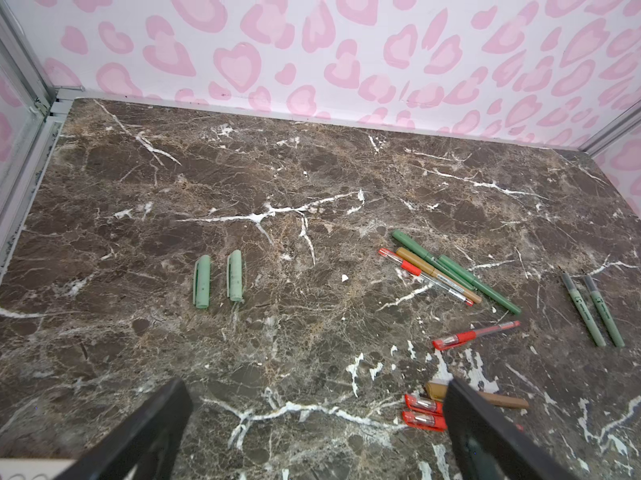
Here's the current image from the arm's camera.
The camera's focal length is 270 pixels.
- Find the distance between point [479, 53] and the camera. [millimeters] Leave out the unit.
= 484
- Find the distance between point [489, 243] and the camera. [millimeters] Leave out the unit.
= 465
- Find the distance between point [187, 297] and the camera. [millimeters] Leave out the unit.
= 301
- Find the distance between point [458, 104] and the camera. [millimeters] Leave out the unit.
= 565
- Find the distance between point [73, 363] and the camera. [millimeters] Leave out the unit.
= 248
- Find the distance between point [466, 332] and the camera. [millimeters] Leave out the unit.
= 360
